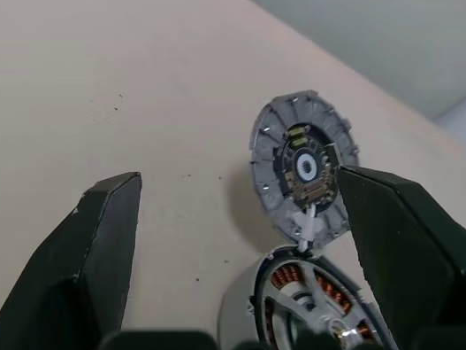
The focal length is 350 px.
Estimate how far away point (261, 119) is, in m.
0.198
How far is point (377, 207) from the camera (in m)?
0.083
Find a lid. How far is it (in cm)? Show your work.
Pixel: (300, 139)
Edge pixels: (290, 95), (323, 245)
Span in the image = √((323 - 290)² + (245 - 95)²) = 154 px
Physical span ≈ 8.8 cm
Distance from the camera = focal length × physical span / span in the image = 350 × 8.8 / 154 = 20.0 cm
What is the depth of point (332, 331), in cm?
15.8
